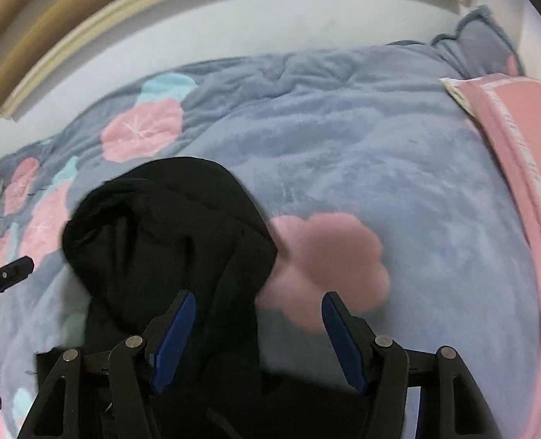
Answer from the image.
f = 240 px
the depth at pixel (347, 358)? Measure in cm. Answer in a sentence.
Seen from the camera, pixel (347, 358) lies at a depth of 7.4 cm.
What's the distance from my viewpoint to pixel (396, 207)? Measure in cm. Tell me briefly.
The scene depth at pixel (396, 207) is 27.1 cm.
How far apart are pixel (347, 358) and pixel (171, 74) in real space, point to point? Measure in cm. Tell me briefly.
The 3D distance between pixel (347, 358) and pixel (171, 74) comes to 62.0 cm.
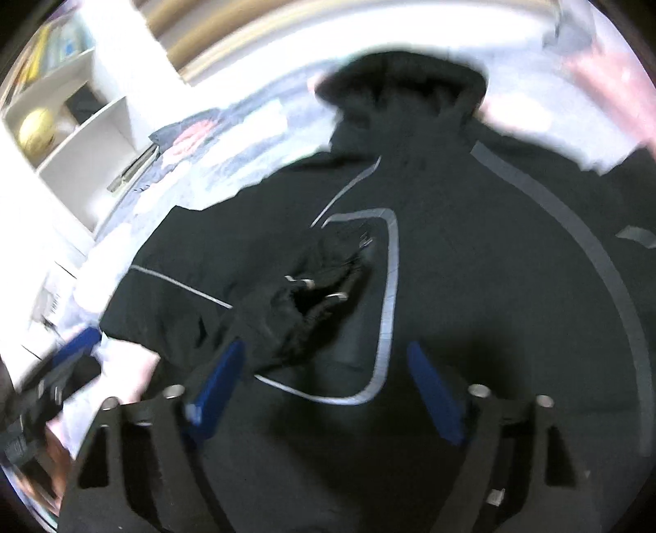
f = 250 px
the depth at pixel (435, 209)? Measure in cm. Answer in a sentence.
Seen from the camera, pixel (435, 209) lies at a depth of 20.5 cm.
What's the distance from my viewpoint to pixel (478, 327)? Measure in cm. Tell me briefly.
The scene depth at pixel (478, 327) is 14.4 cm.
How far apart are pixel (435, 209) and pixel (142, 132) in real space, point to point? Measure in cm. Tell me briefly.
The 3D distance between pixel (435, 209) and pixel (142, 132) comes to 133.2 cm.
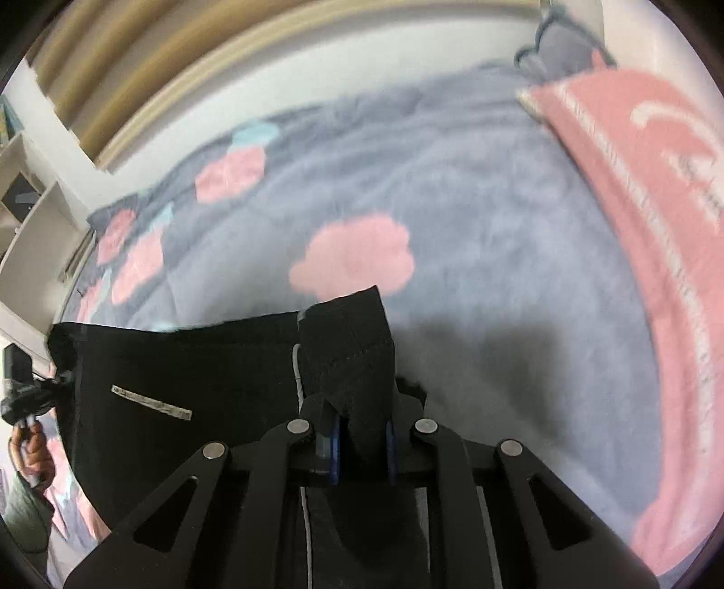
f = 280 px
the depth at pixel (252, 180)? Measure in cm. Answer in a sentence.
Seen from the camera, pixel (252, 180) lies at a depth of 50.1 cm.
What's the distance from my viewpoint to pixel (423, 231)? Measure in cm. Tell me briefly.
The scene depth at pixel (423, 231) is 32.9 cm.
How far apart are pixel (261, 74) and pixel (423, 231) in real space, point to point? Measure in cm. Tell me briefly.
The 3D distance between pixel (261, 74) and pixel (423, 231) comes to 59.3 cm.
